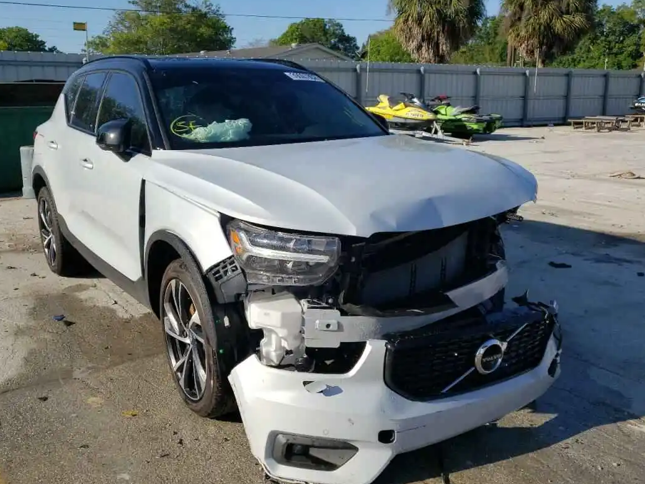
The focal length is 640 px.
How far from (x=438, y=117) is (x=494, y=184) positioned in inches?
659

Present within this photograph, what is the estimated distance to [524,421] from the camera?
3494mm

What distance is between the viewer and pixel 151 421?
3460 millimetres

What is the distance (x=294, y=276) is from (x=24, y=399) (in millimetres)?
2080

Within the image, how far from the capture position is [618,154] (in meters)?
16.6

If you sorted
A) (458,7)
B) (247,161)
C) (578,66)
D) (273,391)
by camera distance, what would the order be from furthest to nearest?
(578,66) → (458,7) → (247,161) → (273,391)

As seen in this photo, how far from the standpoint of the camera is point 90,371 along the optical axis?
407 cm

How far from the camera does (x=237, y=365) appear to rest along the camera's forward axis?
2816 millimetres

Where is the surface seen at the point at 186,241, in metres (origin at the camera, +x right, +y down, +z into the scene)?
(-0.68, 0.00, 3.15)

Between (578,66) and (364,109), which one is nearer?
(364,109)

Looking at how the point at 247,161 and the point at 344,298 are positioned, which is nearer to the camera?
the point at 344,298

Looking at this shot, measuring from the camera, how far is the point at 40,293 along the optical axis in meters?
5.54

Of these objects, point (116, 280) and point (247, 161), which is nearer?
point (247, 161)

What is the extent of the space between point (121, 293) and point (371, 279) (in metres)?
3.34

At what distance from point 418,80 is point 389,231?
939 inches

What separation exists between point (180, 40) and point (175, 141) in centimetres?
5929

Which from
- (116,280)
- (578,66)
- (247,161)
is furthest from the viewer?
(578,66)

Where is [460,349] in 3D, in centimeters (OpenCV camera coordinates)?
(59, 46, 276)

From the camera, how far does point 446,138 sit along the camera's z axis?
18856 millimetres

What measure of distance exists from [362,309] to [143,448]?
4.65 feet

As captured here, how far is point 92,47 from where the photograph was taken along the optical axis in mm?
64125

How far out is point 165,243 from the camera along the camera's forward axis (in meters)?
3.48

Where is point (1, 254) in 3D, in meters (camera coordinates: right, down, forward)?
(-3.48, 0.13, 6.85)
